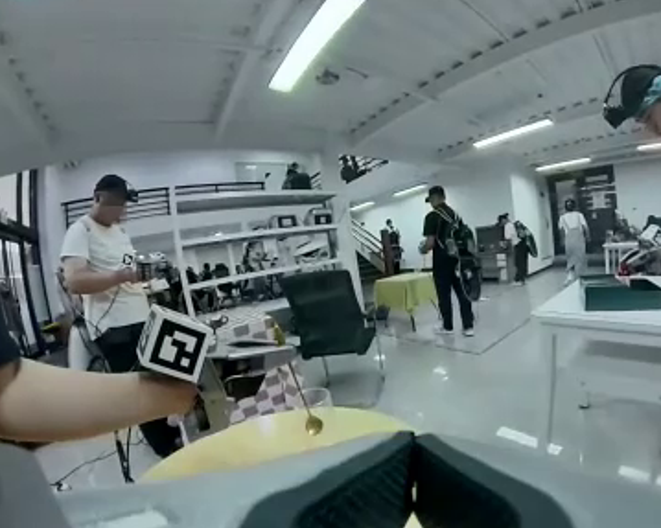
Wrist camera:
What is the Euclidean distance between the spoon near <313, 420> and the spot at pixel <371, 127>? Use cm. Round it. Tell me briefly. About 425 cm.
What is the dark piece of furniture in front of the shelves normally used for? It is a chair, which is used for sitting on.
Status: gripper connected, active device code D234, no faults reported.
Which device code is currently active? The active device code is D234.
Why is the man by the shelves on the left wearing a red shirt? His shirt is white, not red.
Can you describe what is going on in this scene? This is a large indoor workspace with a shiny floor, a pale ceiling and long strip lights. Several people are standing around among tables and shelving. In the foreground, an arm with a marker cube on it reaches in above a gripper.
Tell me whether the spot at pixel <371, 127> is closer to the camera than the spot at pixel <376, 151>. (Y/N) Y.
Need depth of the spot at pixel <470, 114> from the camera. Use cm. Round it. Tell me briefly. Estimated at 369 cm.
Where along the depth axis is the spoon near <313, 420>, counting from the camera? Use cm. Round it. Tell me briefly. About 41 cm from the camera.
